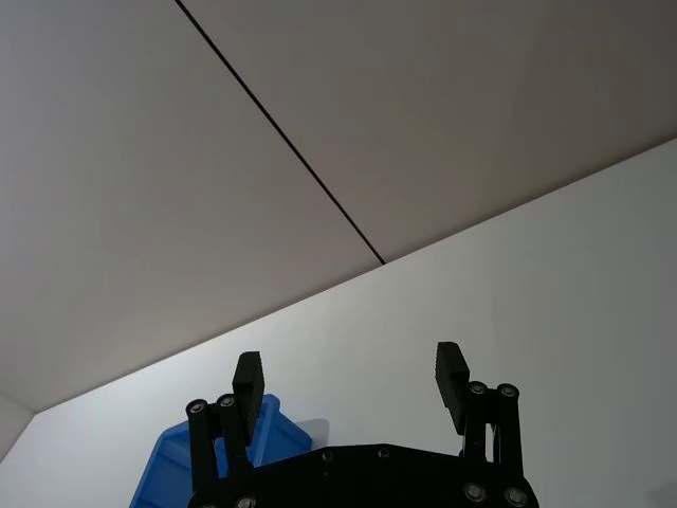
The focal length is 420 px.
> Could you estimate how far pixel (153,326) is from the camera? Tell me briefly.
The distance between the lens and pixel (153,326) is 30 in.
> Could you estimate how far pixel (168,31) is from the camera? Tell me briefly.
The distance between the lens and pixel (168,31) is 17 in.
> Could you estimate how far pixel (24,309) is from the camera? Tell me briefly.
The distance between the lens and pixel (24,309) is 30 in.
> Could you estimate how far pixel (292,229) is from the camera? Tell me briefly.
The distance between the lens and pixel (292,229) is 23 in.
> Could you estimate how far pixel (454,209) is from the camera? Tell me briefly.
The distance between the lens and pixel (454,209) is 21 in.
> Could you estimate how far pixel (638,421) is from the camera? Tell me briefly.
The distance between the lens and pixel (638,421) is 11 in.
